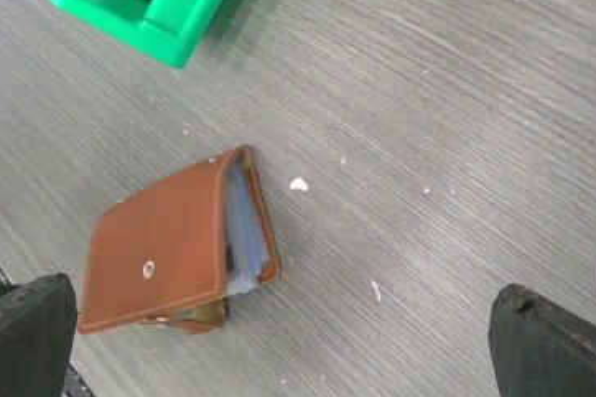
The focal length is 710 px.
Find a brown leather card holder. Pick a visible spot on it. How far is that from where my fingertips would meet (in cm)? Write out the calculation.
Where the fingertips would meet: at (278, 298), depth ≈ 14.9 cm
Brown leather card holder: at (181, 244), depth ≈ 34.4 cm
Ahead = object depth − fingertip depth = 34.4 − 14.9 = 19.5 cm
Right of the fingertips ≈ -5.0 cm
Down from the fingertips ≈ -0.2 cm
Distance = √(ahead² + right² + down²) = √(19.5² + (-5.0)² + (-0.2)²) = 20.1 cm
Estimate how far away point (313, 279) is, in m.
0.340
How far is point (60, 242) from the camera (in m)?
0.459
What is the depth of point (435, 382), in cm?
30.2
